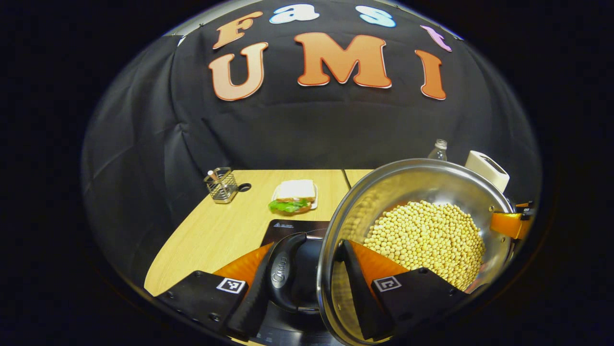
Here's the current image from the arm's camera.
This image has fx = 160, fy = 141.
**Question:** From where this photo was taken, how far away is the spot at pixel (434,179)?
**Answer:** 17.6 cm

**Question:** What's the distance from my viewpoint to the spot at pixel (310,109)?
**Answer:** 52.8 cm

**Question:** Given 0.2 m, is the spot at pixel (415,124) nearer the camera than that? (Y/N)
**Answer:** N

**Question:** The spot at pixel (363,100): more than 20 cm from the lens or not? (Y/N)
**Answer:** Y

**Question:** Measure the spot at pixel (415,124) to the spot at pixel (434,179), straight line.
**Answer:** 44.5 cm

